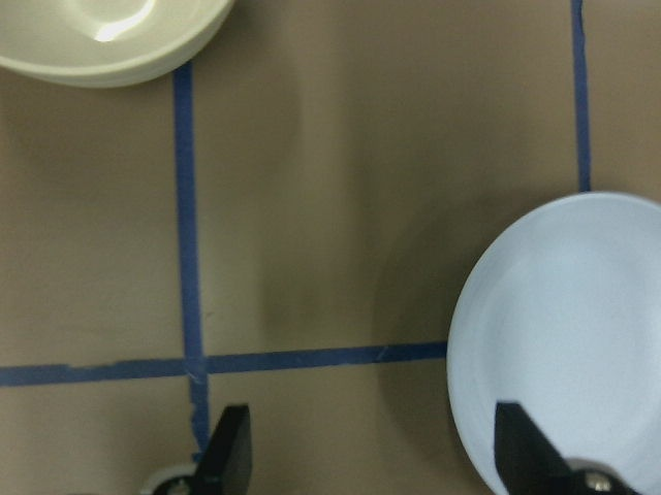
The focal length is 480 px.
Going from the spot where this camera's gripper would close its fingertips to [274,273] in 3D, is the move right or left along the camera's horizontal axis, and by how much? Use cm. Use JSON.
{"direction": "left", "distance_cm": 4.5}

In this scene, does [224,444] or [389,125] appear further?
[389,125]

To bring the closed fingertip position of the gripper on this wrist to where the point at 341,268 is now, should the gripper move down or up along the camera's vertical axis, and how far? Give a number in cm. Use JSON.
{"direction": "up", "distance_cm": 4.6}

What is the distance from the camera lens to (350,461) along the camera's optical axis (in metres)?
0.275

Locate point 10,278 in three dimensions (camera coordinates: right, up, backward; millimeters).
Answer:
(-163, -15, -242)

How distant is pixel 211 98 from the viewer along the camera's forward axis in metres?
0.261

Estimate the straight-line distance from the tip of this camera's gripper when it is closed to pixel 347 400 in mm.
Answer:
118

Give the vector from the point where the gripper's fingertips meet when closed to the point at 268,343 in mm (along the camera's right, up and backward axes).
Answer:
(-49, 5, -106)

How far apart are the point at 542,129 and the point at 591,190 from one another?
0.167 ft

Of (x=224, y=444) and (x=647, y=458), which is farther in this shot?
(x=647, y=458)

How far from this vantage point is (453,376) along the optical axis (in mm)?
261

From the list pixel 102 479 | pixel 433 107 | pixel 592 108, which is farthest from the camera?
pixel 592 108

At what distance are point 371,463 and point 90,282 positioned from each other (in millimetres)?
185

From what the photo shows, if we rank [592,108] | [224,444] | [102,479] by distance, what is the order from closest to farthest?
[224,444], [102,479], [592,108]

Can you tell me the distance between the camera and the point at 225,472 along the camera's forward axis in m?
0.116

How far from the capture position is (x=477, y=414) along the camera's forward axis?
0.279 m

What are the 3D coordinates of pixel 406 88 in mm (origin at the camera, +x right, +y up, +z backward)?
(43, 95, -283)

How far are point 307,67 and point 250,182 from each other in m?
0.073

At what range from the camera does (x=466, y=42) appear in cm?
29.1

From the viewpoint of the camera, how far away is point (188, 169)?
259 millimetres

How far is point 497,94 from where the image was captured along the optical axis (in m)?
0.294

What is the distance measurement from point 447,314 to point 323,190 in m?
0.104

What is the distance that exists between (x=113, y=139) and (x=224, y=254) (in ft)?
0.272

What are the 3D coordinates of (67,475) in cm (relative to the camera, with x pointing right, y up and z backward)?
(-13.8, -11.8, -24.8)

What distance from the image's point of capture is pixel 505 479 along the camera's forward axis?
0.140 meters

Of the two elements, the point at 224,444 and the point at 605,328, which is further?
the point at 605,328
